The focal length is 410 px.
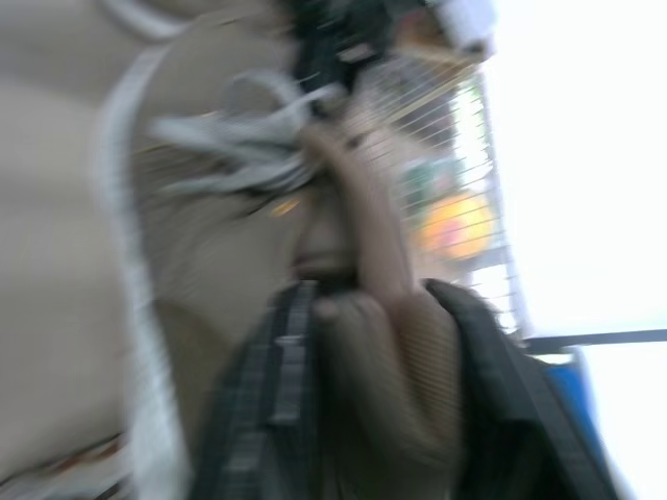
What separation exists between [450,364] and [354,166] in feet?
0.200

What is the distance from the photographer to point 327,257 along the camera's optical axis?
10.3 centimetres

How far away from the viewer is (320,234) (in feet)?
0.349

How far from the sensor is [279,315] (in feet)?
0.252

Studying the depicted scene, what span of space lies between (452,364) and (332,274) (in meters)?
0.041

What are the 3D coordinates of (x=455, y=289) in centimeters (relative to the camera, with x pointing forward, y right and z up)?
(8.1, 2.4, -0.7)

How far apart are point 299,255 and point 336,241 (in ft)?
0.038

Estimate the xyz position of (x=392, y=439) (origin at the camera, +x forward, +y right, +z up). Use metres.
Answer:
(0.064, 0.009, -0.030)

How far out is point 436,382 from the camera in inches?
2.58

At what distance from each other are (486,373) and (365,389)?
0.064 ft

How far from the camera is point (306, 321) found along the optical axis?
0.246 feet

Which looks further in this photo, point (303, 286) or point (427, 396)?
point (303, 286)

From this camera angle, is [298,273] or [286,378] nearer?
[286,378]

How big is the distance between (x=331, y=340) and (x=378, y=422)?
0.017 metres

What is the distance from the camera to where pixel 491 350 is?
0.218 feet

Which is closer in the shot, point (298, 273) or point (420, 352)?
point (420, 352)

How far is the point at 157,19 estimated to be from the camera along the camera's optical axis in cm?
35.7

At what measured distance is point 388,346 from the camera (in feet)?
0.234

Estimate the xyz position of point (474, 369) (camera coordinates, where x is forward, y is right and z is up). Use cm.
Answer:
(6.4, 2.2, -1.8)

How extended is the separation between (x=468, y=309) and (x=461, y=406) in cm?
1.8

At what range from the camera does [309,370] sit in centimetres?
6.5
